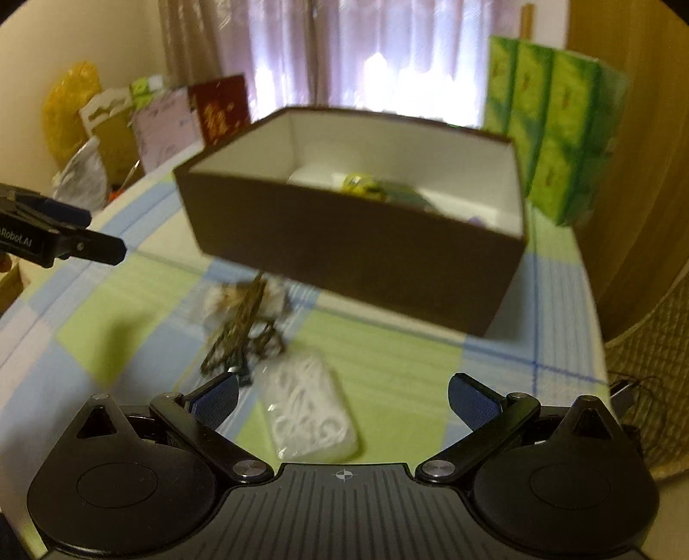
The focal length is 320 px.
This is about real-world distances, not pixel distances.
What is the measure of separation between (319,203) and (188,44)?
1958 millimetres

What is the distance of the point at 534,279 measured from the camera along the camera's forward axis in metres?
0.336

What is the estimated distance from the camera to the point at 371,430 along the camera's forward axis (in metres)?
0.233

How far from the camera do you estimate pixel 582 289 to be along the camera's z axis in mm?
324

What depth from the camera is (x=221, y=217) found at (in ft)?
1.023

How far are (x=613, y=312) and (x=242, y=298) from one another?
0.921m

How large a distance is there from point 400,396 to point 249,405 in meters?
0.123

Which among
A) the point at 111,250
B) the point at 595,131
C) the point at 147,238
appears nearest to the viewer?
the point at 111,250

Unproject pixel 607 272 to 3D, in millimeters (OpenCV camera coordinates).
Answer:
(658, -67, 602)

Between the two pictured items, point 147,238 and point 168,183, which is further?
point 168,183

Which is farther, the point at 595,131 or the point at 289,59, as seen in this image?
the point at 289,59

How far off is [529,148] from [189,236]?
21.13 inches

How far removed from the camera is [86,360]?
0.268 m

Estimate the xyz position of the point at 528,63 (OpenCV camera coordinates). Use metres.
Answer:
(0.282, -0.359, 0.333)

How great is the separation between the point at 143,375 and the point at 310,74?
1.489 metres

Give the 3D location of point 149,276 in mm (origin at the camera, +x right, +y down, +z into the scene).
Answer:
(-247, -28, 358)

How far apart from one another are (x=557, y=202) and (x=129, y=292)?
60.7 centimetres

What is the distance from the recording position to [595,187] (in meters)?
0.354

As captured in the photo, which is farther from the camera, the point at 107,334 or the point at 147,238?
the point at 147,238

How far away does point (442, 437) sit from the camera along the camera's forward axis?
225 millimetres

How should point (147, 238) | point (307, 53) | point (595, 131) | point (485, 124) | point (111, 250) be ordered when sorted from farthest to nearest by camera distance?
point (307, 53) → point (485, 124) → point (147, 238) → point (595, 131) → point (111, 250)

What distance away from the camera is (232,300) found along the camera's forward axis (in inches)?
10.45

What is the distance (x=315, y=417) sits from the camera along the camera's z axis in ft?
0.706
